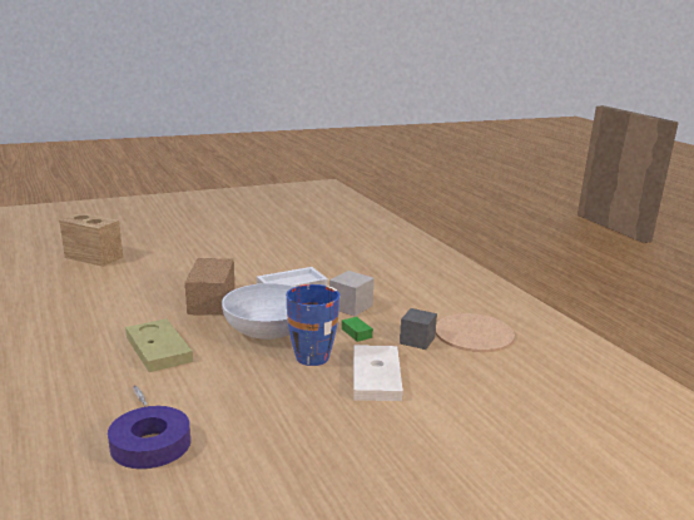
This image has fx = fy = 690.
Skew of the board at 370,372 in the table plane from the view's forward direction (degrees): 0
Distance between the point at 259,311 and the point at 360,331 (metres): 0.14
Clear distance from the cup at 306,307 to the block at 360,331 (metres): 0.04
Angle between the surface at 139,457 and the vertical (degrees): 2
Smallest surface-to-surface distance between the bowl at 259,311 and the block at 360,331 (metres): 0.04
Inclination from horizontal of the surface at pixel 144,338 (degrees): 4
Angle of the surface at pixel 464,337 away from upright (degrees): 90
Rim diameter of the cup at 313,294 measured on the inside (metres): 0.06
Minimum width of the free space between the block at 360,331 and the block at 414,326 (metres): 0.04
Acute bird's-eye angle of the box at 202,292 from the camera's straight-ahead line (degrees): 1
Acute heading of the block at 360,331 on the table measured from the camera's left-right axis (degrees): 59
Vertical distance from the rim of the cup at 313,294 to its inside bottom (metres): 0.07
